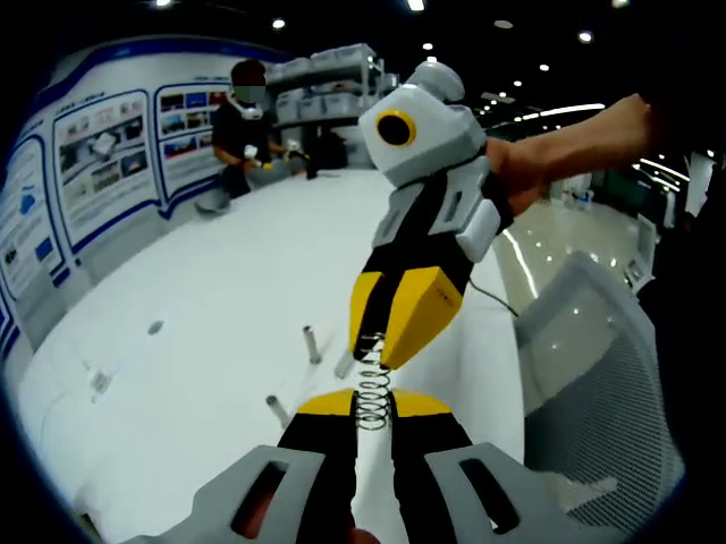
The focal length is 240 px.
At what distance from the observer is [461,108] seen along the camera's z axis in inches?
4.85

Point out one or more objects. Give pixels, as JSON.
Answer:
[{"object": "spring", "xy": [373, 397]}]

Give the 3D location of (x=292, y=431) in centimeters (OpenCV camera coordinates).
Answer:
(-2.5, 5.2, 6.6)

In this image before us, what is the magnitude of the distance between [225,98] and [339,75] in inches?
48.32

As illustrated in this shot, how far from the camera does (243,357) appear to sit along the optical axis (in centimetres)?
28.9

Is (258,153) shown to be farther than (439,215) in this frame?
Yes

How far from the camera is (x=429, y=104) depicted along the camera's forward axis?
113 mm

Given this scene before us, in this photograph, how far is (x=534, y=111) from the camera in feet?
12.680

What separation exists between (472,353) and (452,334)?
1.65 inches

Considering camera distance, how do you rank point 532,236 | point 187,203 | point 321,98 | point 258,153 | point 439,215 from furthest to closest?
point 532,236 > point 321,98 > point 187,203 > point 258,153 > point 439,215

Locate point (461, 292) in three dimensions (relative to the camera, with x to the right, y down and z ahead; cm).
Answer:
(4.5, 0.7, 10.9)

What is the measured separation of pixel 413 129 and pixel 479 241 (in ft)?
0.259

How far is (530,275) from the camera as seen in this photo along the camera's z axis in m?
1.876

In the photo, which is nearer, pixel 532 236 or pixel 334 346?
pixel 334 346

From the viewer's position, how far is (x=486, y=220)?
0.110 m

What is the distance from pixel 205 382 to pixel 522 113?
23.363 ft

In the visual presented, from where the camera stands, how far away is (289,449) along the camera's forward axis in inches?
2.22

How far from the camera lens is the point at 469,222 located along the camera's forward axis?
10.8 cm
